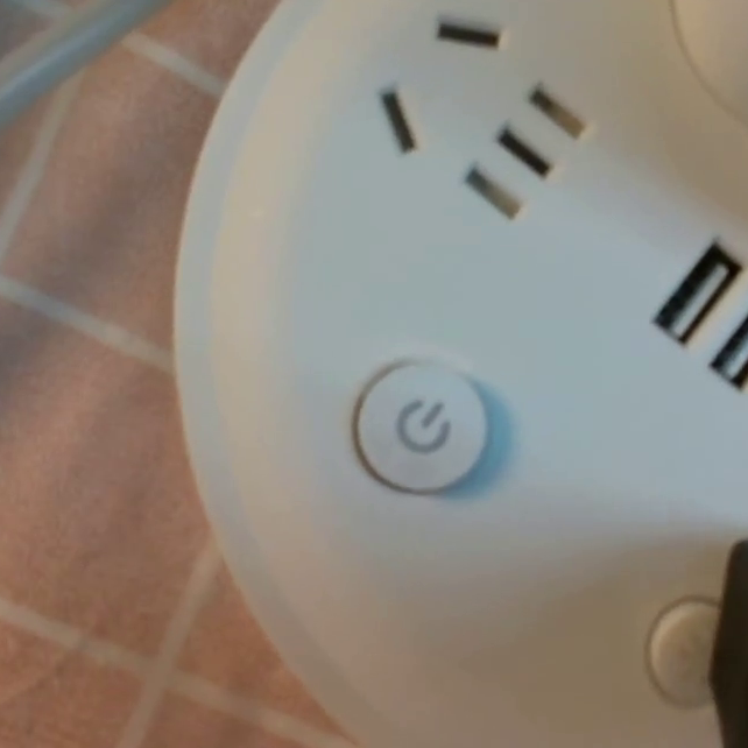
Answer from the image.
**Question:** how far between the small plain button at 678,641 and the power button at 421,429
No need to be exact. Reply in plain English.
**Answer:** The straight-line distance between the small plain button at 678,641 and the power button at 421,429 is 4 cm.

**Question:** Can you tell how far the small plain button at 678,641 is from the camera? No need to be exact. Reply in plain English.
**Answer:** The small plain button at 678,641 lies at roughly 12 cm from the camera.

